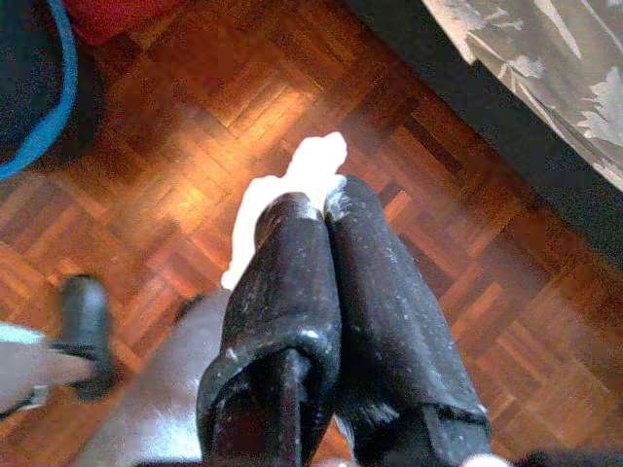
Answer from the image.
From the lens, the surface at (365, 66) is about 63.5 cm away.
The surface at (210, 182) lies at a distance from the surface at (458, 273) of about 45.7 cm.
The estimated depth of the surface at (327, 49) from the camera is 63.0 cm.
